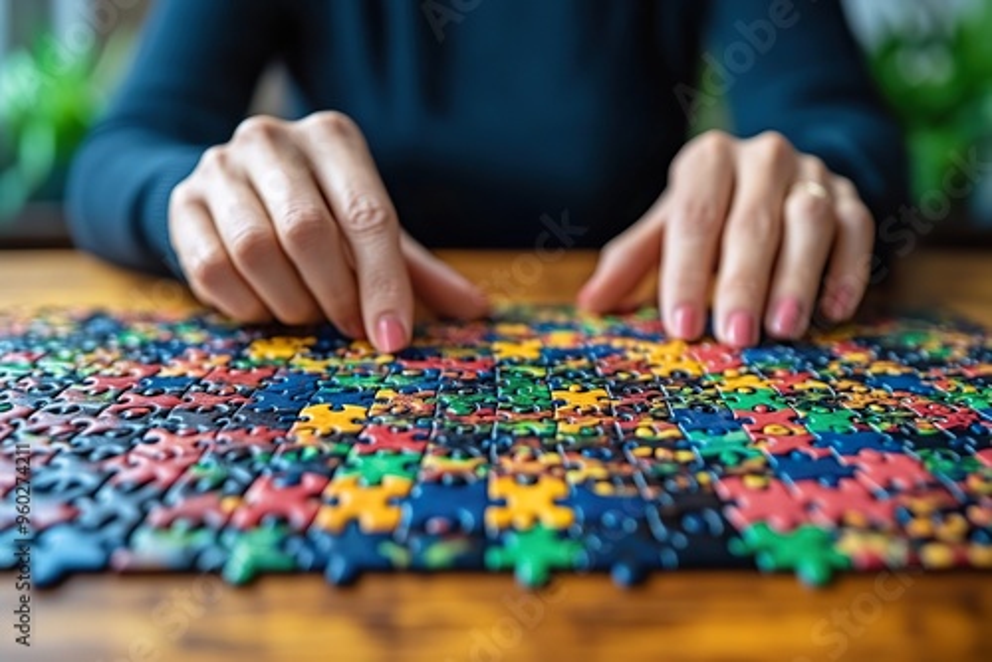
The longest visible dimension of the green puzzle piece at pixel (x=792, y=551) is 3 centimetres.
The vector from the blue puzzle piece at pixel (x=858, y=442) to the green puzzle piece at pixel (x=792, y=551) has a length of 6 centimetres.
The distance between the camera and the blue puzzle piece at pixel (x=858, y=442) comes out to 38 centimetres.
